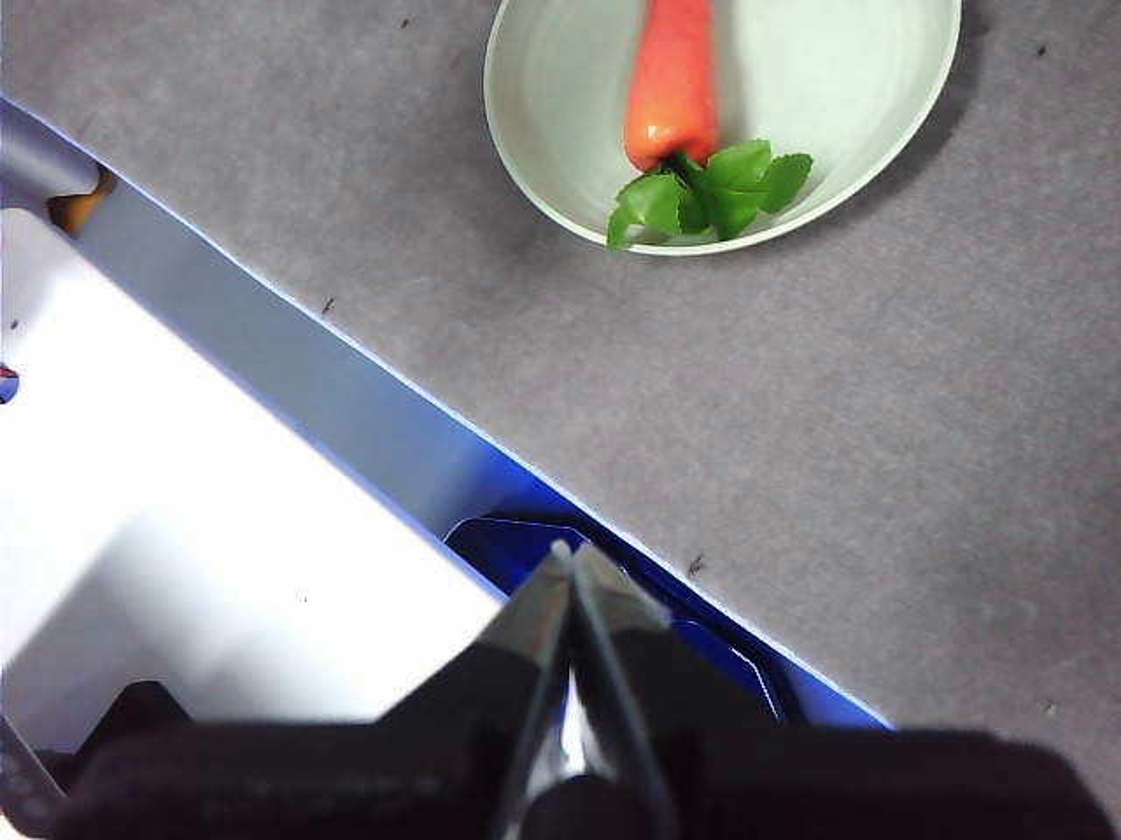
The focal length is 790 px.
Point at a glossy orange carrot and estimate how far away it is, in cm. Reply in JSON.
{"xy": [671, 105], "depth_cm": 31.4}
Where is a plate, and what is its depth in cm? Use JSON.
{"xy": [834, 79], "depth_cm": 33.6}
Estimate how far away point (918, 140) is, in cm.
32.4
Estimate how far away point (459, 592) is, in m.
0.35
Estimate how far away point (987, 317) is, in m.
0.30
